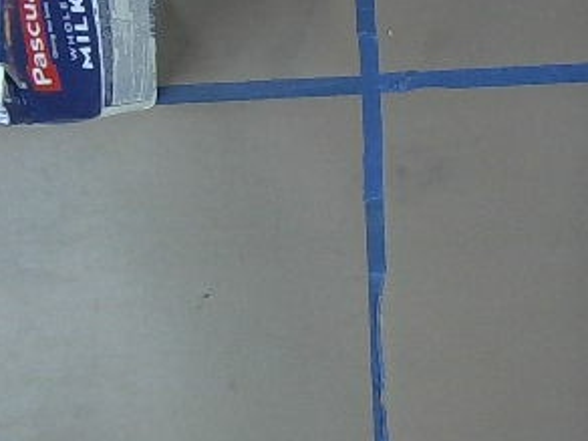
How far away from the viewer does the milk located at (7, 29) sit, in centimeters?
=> 30.5 cm
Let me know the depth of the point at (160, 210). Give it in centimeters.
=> 50.5 cm
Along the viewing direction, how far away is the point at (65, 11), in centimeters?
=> 35.4 cm
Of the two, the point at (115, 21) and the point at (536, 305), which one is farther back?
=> The point at (536, 305)
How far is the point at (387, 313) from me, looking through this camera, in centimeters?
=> 50.9 cm
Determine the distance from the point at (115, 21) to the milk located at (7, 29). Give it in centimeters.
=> 10.6 cm
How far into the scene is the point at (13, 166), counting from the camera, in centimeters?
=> 50.4 cm
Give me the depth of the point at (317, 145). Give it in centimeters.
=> 49.4 cm
